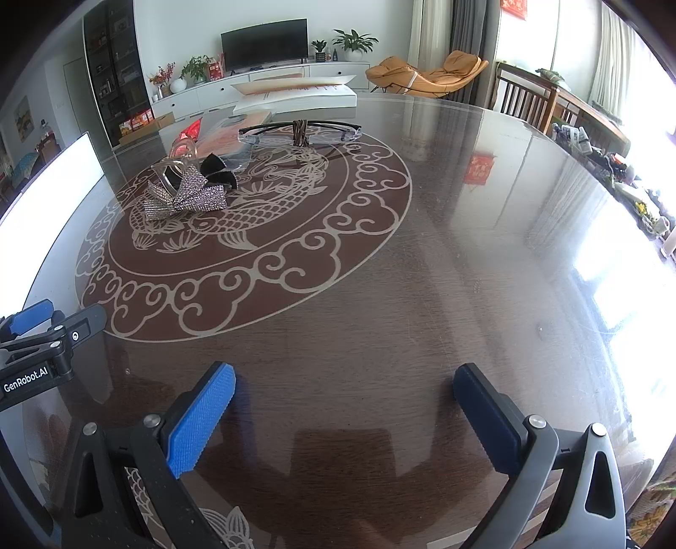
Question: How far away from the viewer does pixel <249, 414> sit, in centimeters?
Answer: Roughly 10.4 centimeters from the viewpoint.

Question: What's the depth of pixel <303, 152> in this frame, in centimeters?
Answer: It's roughly 24.9 centimeters from the lens.

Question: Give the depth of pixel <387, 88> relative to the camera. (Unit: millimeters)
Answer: The camera is 1495 millimeters from pixel <387, 88>.

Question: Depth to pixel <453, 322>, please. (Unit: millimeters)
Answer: Its depth is about 131 millimeters.

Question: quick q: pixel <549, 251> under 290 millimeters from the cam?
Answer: yes

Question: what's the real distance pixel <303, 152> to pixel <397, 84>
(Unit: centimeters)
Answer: About 177.9 centimeters, straight-line.

